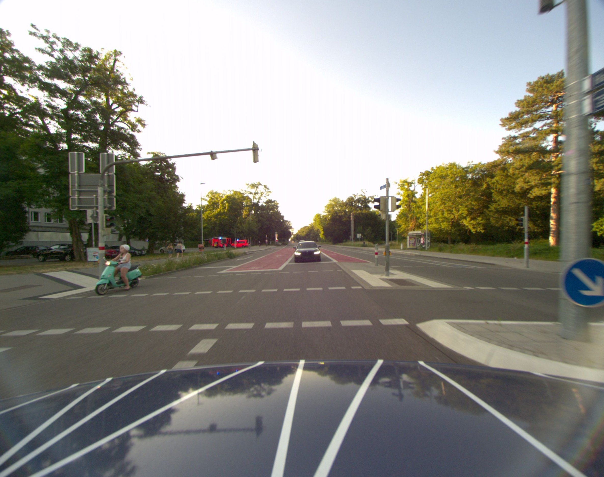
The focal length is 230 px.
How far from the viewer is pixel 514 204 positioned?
42.6 meters

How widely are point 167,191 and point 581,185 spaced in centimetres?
5401

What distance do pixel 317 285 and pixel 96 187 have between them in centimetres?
1081

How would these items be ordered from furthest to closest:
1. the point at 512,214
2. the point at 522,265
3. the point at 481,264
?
the point at 512,214 → the point at 481,264 → the point at 522,265

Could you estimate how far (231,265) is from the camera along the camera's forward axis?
17.2m

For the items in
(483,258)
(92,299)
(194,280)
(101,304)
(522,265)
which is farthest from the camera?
(483,258)

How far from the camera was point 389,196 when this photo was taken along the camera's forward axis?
9.05 m

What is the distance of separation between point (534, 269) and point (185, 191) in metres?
31.1

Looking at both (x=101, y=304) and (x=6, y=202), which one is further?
(x=6, y=202)

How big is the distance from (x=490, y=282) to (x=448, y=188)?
4200cm

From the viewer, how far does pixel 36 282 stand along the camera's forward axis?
1030 centimetres

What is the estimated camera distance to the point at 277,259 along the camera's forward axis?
67.4ft

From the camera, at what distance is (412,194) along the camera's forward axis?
67.6m

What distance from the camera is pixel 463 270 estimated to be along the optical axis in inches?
496

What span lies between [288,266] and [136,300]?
335 inches

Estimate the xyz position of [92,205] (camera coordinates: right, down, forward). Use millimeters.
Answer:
(-9420, -1457, 10442)

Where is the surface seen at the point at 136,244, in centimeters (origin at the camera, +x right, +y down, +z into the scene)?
(-3401, 134, 4764)

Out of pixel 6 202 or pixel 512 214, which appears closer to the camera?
pixel 6 202

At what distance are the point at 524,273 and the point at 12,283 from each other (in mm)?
23941

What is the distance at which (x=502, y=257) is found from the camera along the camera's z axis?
768 inches

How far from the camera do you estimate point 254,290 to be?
310 inches

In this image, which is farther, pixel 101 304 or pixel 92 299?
pixel 92 299

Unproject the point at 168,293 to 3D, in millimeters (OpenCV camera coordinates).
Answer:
(-4663, 1944, 8043)
